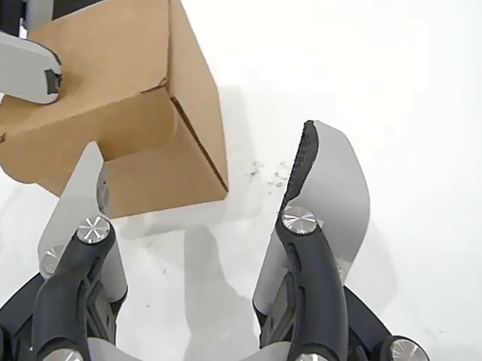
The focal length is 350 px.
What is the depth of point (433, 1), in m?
0.203
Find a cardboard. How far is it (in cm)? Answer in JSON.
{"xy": [138, 91], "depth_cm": 11.8}
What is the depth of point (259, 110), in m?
0.204
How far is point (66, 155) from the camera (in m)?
0.138
